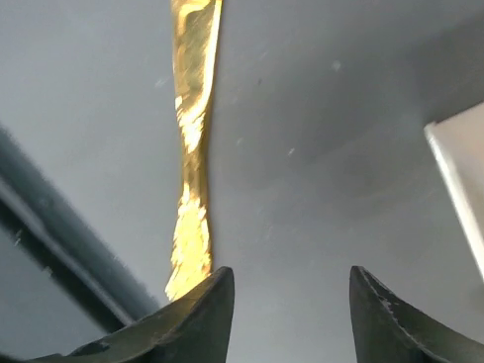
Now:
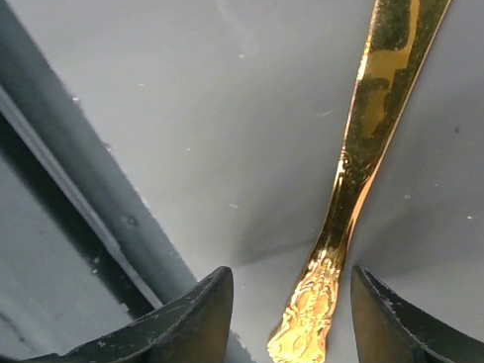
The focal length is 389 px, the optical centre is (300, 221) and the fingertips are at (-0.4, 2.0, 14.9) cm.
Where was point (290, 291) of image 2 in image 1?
[173, 237]
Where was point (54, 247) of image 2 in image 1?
out of view
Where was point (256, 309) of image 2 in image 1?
[149, 256]
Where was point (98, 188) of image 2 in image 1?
[12, 172]
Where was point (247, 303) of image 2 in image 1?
[141, 252]
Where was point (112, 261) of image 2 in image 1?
[34, 237]
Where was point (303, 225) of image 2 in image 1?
[169, 175]
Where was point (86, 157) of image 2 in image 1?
out of view
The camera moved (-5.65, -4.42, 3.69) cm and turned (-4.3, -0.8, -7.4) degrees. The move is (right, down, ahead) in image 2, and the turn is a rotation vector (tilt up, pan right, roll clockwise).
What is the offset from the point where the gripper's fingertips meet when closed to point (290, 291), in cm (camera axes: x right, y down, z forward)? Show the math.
In image 1: (173, 237)
Lens distortion: small
With the camera's turn undone = (173, 237) rotated by (4.3, 0.8, 7.4) degrees = (180, 192)
Disparity in x = 180 - 290 = -110 px
Pixels from centre = 180 - 300 = -120 px
Depth = (focal length × move right - pixels from centre × move ahead) / disparity = (389 × (-5.65) - (-120) × 3.69) / (-110) = (-2197.85 - (-442.8)) / (-110) = -1755.05 / (-110) = 16.0 cm
Right of the camera = (x - centre x) × depth / focal length = (290 - 300) × 16.0 / 389 = -0.4 cm
Down from the camera = (y - centre y) × depth / focal length = (291 - 221) × 16.0 / 389 = 2.9 cm
Offset = (right, down, depth) - fingertips = (-0.4, 2.9, 16.0) - (-0.4, 2.0, 14.9) = (0.0, 0.9, 1.1) cm
Between the fingers? maybe
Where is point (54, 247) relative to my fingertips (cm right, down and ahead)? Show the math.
In image 1: out of view, so can't triangulate
Depth by eye ≈ 16.3 cm
Right of the camera = (x - centre x) × depth / focal length = (54 - 300) × 16.3 / 389 = -10.3 cm
Down from the camera = (y - centre y) × depth / focal length = (247 - 221) × 16.3 / 389 = 1.1 cm
Offset = (right, down, depth) - fingertips = (-10.3, 1.1, 16.3) - (-0.4, 2.0, 14.9) = (-9.9, -0.9, 1.4) cm
Between the fingers? no
